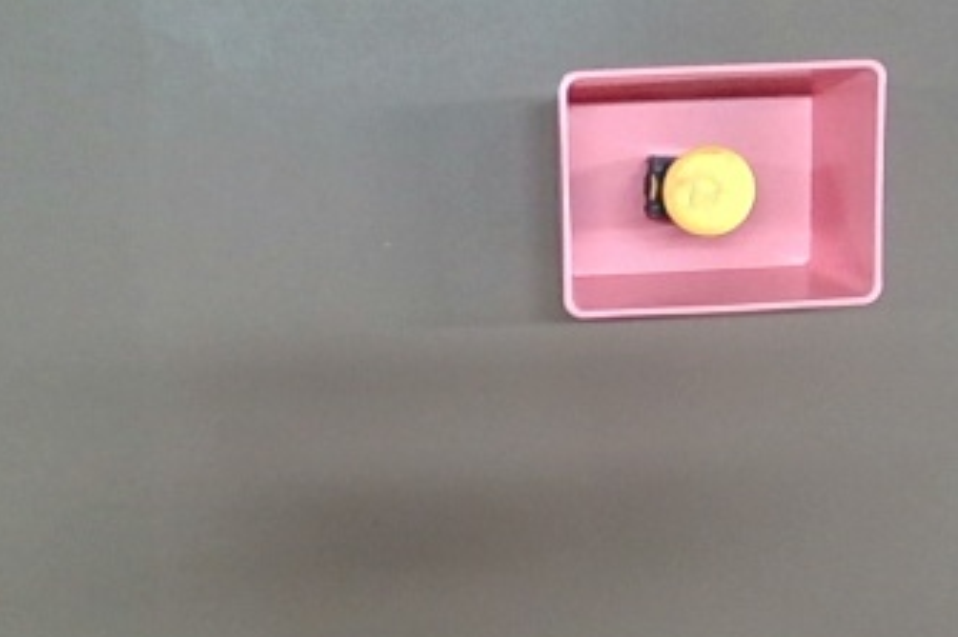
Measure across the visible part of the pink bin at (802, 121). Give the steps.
True span ~ 15.0 cm
Opposite edges: (561, 195), (881, 184)
Apparent span = sqrt((881 - 561)**2 + (195 - 184)**2) = 320 px
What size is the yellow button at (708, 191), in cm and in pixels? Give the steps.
True span ~ 3.9 cm
Opposite edges: (664, 191), (756, 191)
Apparent span = 756 - 664 = 92 px
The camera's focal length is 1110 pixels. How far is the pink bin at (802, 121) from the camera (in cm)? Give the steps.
Distance from the camera = focal length * true span / apparent span = 1110 * 15.0 / 320 = 52.0 cm
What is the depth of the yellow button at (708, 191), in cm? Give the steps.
Distance from the camera = focal length * true span / apparent span = 1110 * 3.9 / 92 = 47.1 cm
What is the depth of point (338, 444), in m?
0.58
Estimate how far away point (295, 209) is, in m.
0.56
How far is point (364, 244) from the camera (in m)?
0.56
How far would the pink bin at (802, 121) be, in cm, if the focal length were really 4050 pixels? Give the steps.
Distance from the camera = focal length * true span / apparent span = 4050 * 15.0 / 320 = 189.8 cm
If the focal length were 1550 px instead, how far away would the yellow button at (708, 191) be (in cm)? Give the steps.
Distance from the camera = focal length * true span / apparent span = 1550 * 3.9 / 92 = 65.7 cm
